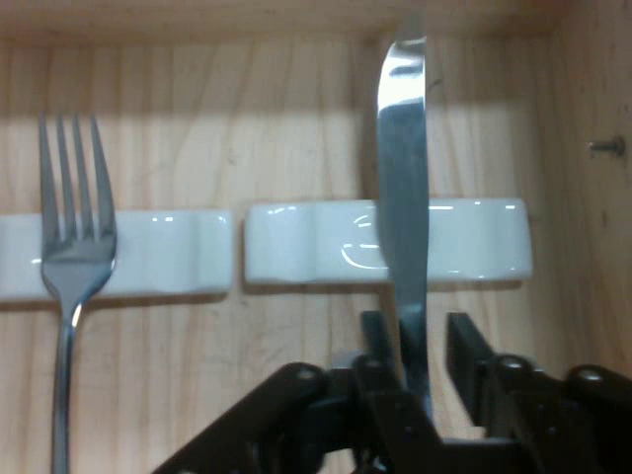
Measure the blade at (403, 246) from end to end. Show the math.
Physical span ~ 14.4 cm
Opposite edges: (401, 31), (405, 368)
Span in the image = sqrt((405 - 401)**2 + (368 - 31)**2) = 337 px
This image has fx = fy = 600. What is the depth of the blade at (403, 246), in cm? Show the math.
Distance = focal length * physical span / span in the image = 600 * 14.4 / 337 = 25.6 cm
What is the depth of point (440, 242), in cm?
23.8
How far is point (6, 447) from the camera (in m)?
0.225
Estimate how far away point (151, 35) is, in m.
0.256
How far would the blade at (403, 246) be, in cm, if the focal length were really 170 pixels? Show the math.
Distance = focal length * physical span / span in the image = 170 * 14.4 / 337 = 7.3 cm
